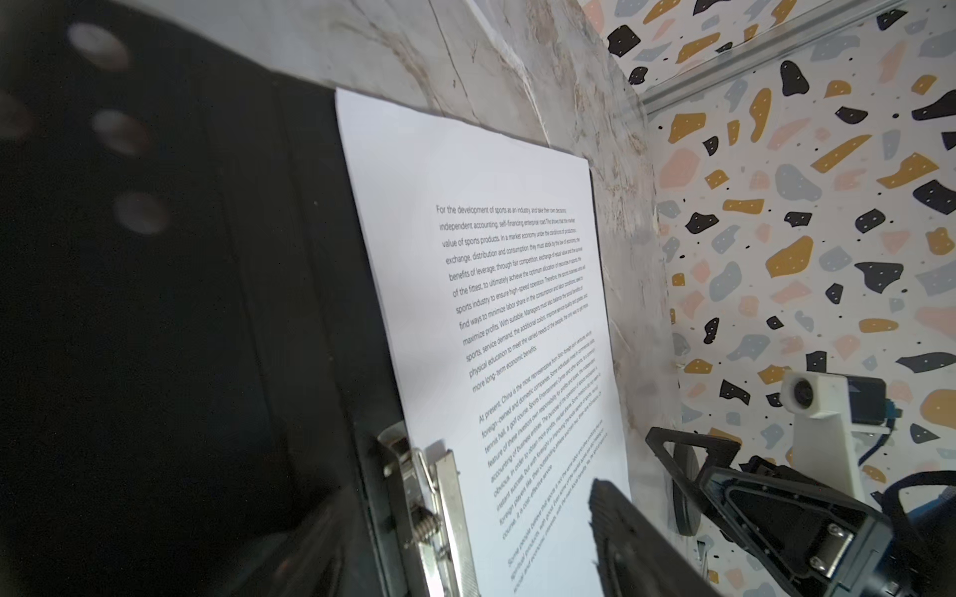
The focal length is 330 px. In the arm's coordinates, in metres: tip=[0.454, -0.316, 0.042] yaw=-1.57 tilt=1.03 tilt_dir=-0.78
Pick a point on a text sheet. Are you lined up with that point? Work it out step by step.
Text sheet: at (492, 310)
Where the gripper would land, going straight down: (408, 489)
Gap right in the picture: about 0.050 m
Gap up in the picture: about 0.064 m
Picture right, in the arm's axes = (cos(yaw), sin(yaw)) = (cos(-1.57), sin(-1.57)) = (0.001, -1.000)
Picture up, in the arm's axes = (-sin(yaw), cos(yaw)) = (1.000, 0.001)
Move = gap right * picture right + gap up * picture up = 0.050 * (0.001, -1.000) + 0.064 * (1.000, 0.001) = (0.064, -0.050) m
Goal = tip + move = (0.454, -0.316) + (0.064, -0.050) = (0.518, -0.366) m
Length of the move = sqrt(0.064^2 + (-0.050)^2) = 0.081 m
Lined up (within 0.02 m)? 0.081 >= 0.02, so no
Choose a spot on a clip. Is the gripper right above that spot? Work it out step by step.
Clip: at (434, 506)
Where the gripper would land, going straight down: (408, 489)
Gap right in the picture: about 0.016 m
Gap up in the picture: about -0.009 m
Picture right, in the arm's axes = (cos(yaw), sin(yaw)) = (cos(-1.57), sin(-1.57)) = (0.001, -1.000)
Picture up, in the arm's axes = (-sin(yaw), cos(yaw)) = (1.000, 0.001)
Move = gap right * picture right + gap up * picture up = 0.016 * (0.001, -1.000) + (-0.009) * (1.000, 0.001) = (-0.009, -0.016) m
Goal = tip + move = (0.454, -0.316) + (-0.009, -0.016) = (0.445, -0.332) m
Length of the move = sqrt((-0.009)^2 + (-0.016)^2) = 0.018 m
Lined up (within 0.02 m)? 0.018 < 0.02, so yes
